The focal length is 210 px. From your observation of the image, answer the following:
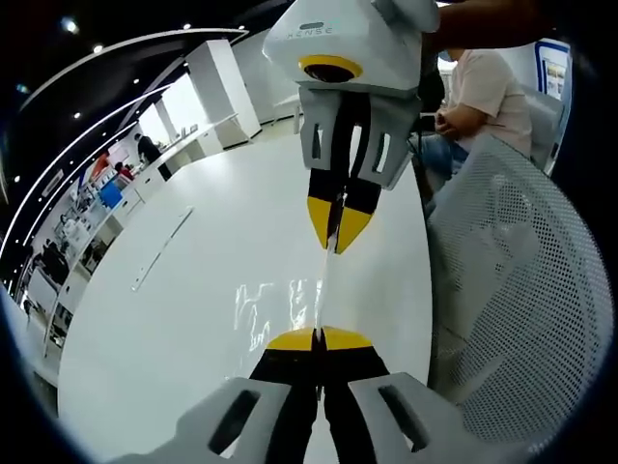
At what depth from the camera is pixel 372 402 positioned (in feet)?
0.14

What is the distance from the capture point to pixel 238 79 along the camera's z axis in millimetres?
3412

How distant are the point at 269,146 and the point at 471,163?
70.2 centimetres

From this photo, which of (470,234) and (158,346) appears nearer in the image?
(470,234)

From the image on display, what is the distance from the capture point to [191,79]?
9.994 feet

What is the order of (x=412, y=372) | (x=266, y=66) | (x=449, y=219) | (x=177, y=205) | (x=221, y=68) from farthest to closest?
(x=266, y=66), (x=221, y=68), (x=177, y=205), (x=449, y=219), (x=412, y=372)

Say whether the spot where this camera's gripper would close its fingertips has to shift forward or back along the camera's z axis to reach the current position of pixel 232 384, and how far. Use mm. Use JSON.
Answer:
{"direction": "back", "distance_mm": 72}

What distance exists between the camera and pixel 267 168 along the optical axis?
1.872 feet

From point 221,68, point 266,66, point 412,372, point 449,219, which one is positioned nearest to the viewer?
point 412,372

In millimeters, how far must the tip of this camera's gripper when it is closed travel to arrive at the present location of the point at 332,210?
77

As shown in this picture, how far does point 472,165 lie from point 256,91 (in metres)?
5.33

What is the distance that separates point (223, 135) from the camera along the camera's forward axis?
12.027 feet

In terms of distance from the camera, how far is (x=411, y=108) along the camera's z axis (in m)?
0.10

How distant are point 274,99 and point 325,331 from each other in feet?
17.26

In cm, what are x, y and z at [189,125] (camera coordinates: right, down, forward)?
(-339.0, -292.2, 424.3)

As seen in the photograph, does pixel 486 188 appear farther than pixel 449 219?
No

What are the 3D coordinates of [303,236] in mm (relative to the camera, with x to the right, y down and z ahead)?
(-16, 6, 330)

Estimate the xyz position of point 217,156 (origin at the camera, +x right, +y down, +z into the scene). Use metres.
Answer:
(-0.483, -0.383, 0.894)

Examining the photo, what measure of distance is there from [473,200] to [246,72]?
550.6cm

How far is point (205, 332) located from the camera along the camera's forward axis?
241mm

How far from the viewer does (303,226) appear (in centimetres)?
34.7

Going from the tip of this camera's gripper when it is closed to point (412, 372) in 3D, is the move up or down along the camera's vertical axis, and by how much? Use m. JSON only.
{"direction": "down", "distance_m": 0.090}

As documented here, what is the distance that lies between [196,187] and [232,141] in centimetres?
379.5

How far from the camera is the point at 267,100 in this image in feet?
13.56

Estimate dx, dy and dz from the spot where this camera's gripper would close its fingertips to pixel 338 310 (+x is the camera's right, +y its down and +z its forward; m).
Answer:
(0.031, 0.042, 0.102)

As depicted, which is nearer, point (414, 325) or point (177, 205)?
point (414, 325)

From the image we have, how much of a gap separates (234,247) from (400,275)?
0.930 ft
